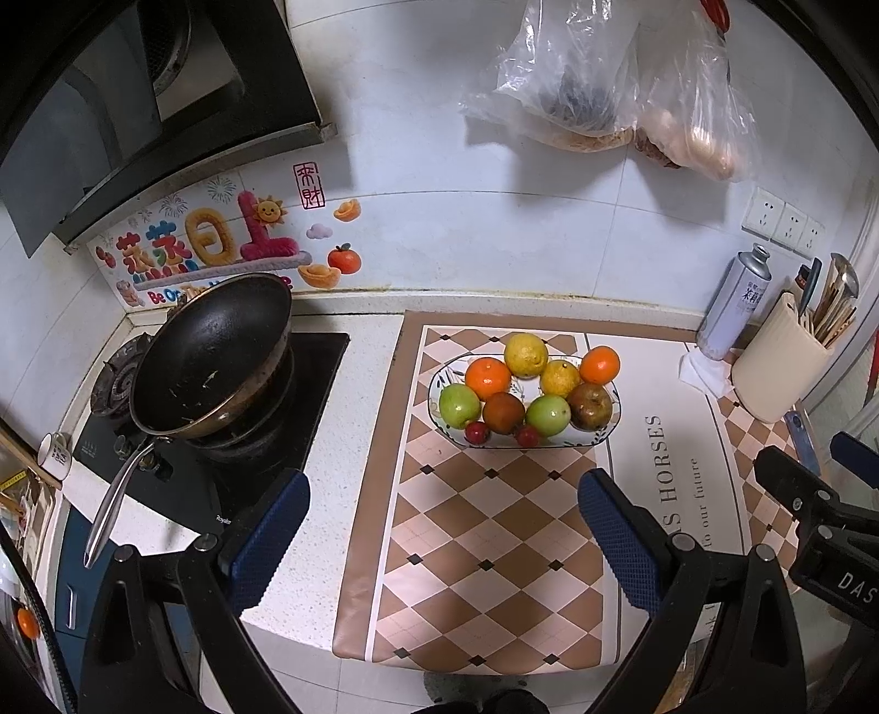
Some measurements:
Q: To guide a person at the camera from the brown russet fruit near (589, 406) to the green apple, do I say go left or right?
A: left
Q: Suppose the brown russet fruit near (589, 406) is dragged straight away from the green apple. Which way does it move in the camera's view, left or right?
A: right
